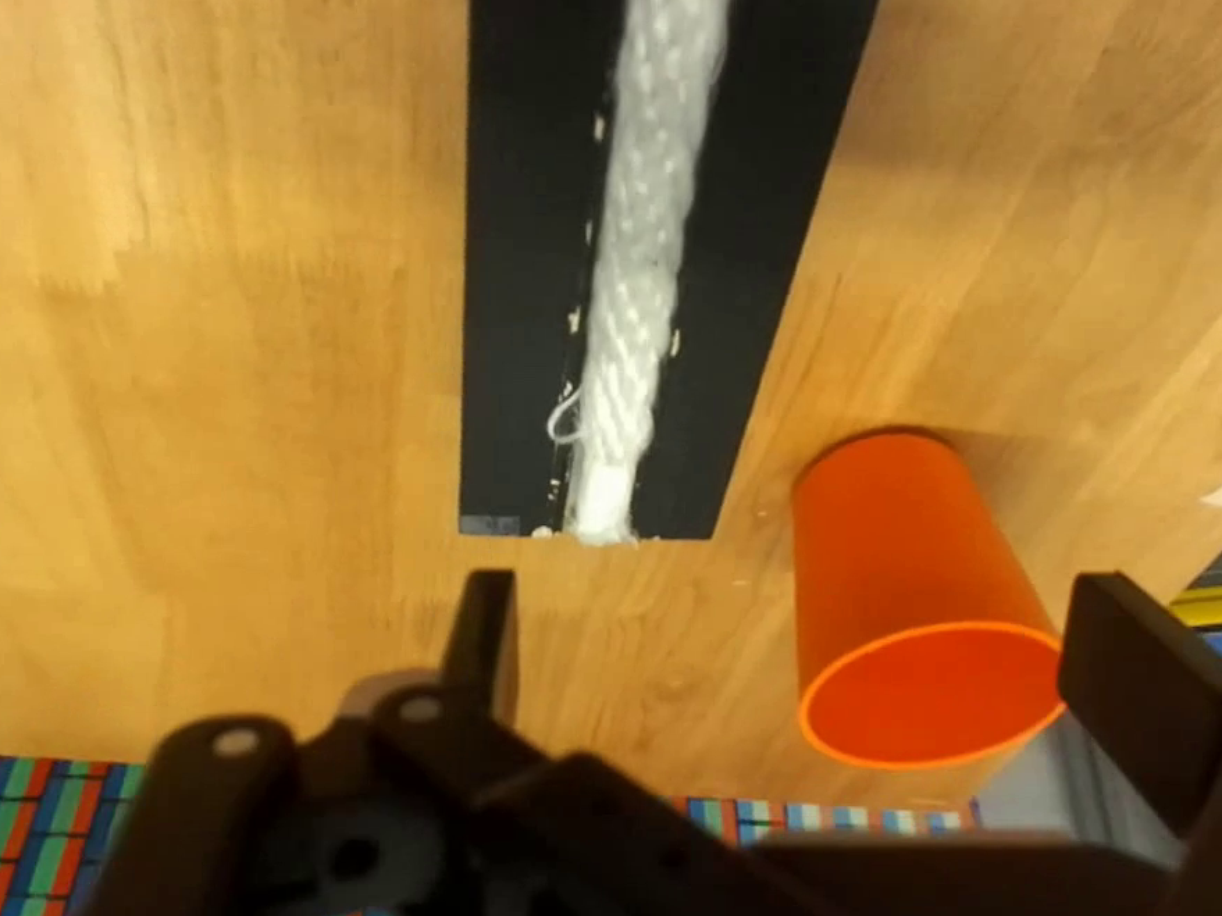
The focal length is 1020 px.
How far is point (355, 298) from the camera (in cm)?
28.0
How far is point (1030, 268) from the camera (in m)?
0.279
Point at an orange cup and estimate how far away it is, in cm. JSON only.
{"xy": [919, 617], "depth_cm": 26.2}
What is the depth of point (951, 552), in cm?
28.0
